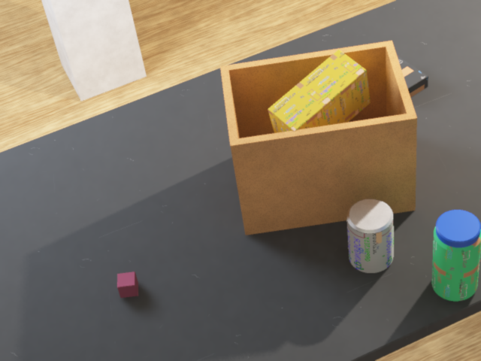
**What distance separates the box seen at (323, 96) from the camera?**
Around 5.3 feet.

**distance from camera to the jar seen at (456, 255)?**
Around 5.0 feet.

**Can you estimate how far the jar seen at (456, 255) is from the can seen at (370, 235)?**
Around 0.5 feet.

**Estimate how far from the lens the can seen at (370, 235) is.**
Around 5.2 feet.

**Q: distance between the box seen at (323, 96) and the cube seen at (128, 284)?**
Around 1.5 feet.

**depth of the spot at pixel (446, 321)**
Around 5.2 feet.

**Estimate how far from the lens the spot at pixel (303, 121) is.**
Around 5.3 feet.

